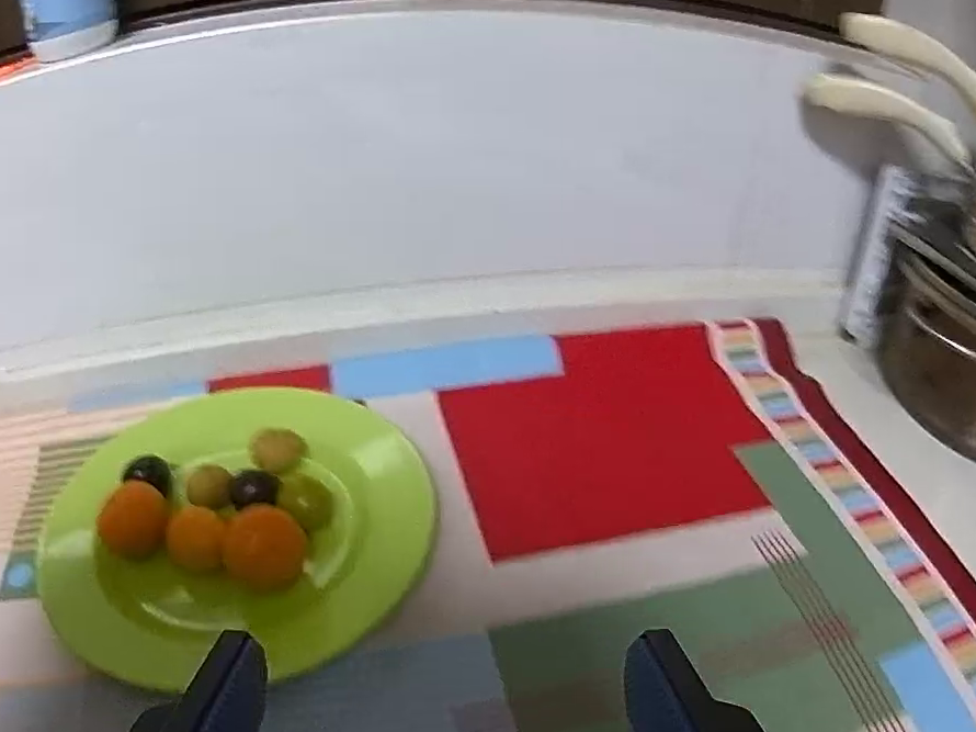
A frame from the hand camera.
**Question:** Estimate the camera's range to the orange fruit at (261, 547).
A) 301mm
B) 163mm
C) 557mm
D) 1028mm
**Answer:** A

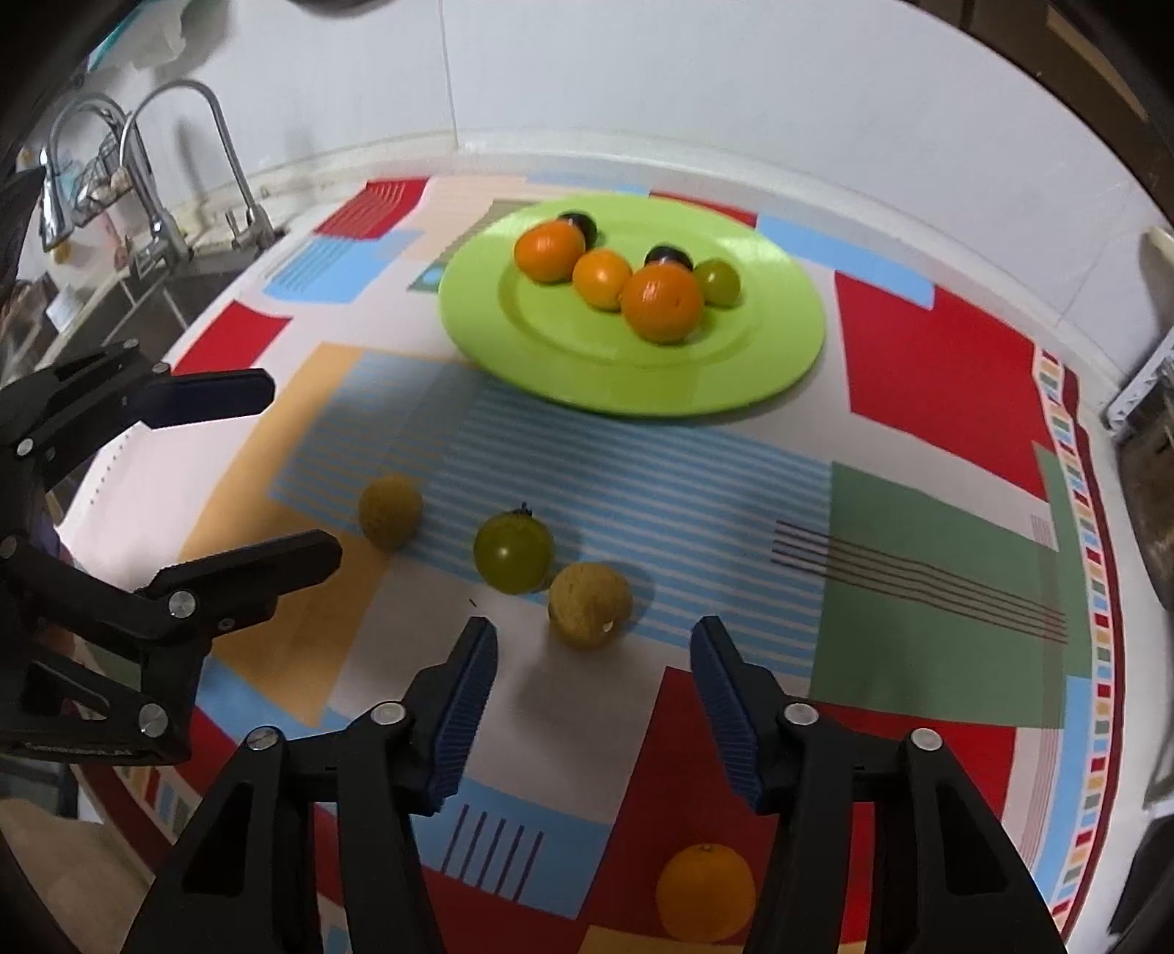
**Question:** Estimate the camera's range to the orange fruit at (662, 299).
A) 123mm
B) 79mm
C) 50mm
D) 192mm
**Answer:** D

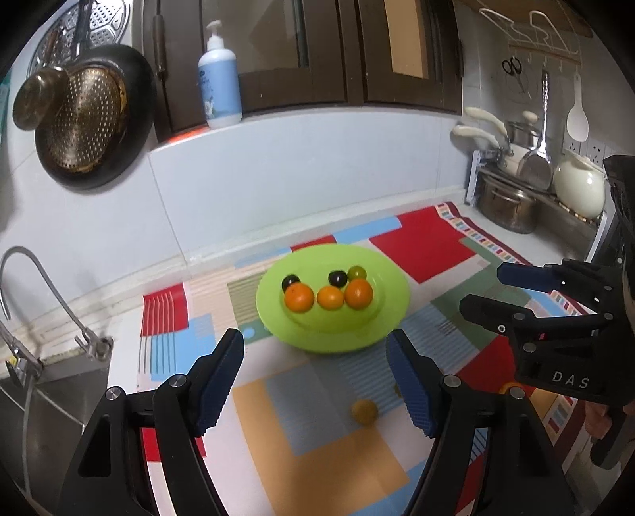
**Question:** Estimate the camera's range to the green plate at (318, 330).
A) 139mm
B) 303mm
**Answer:** B

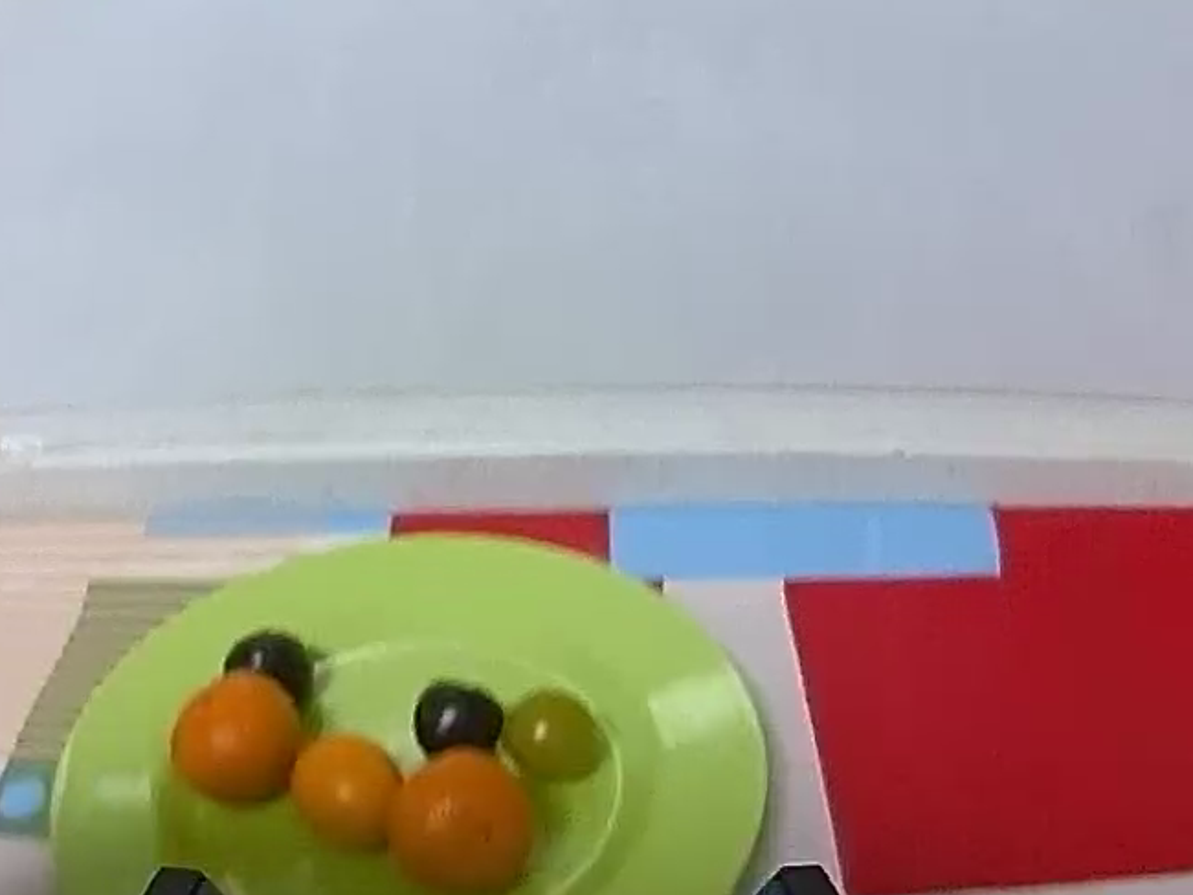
**Question:** Estimate the camera's range to the orange fruit at (456, 817).
A) 185mm
B) 295mm
C) 115mm
**Answer:** B

